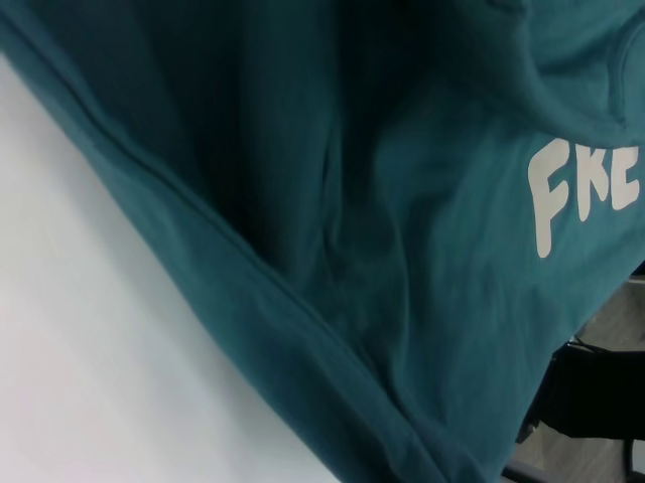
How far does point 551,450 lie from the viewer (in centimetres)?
161.4

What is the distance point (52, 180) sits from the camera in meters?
0.188

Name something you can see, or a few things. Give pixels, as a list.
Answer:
- shirt (383, 200)
